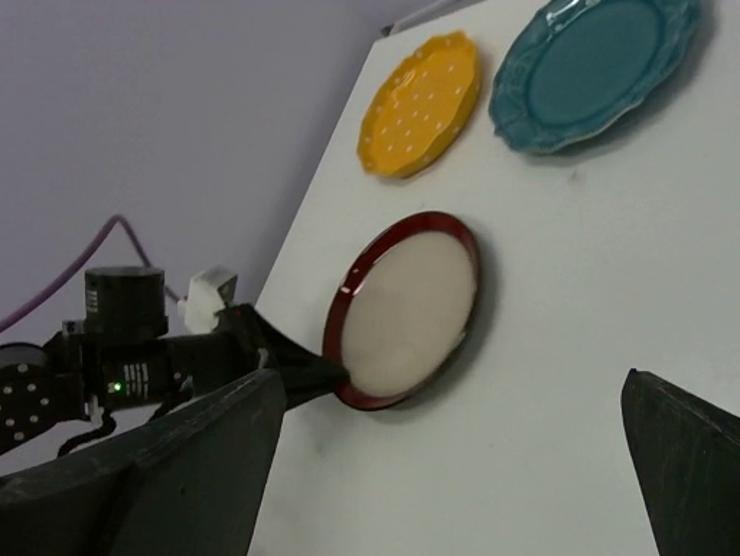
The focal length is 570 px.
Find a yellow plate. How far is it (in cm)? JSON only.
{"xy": [420, 109], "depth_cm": 67.9}
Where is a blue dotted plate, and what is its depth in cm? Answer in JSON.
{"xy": [590, 55], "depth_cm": 50.9}
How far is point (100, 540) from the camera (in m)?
0.074
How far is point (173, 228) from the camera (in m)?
0.753
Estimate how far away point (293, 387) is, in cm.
50.4
